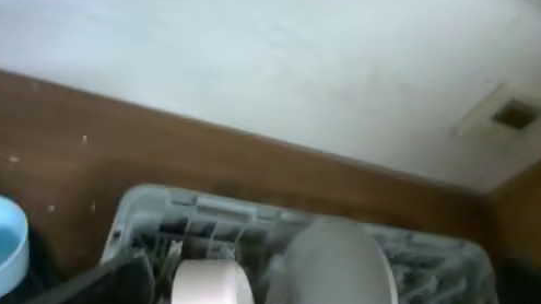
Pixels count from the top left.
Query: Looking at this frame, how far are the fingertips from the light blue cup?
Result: around 14.7in
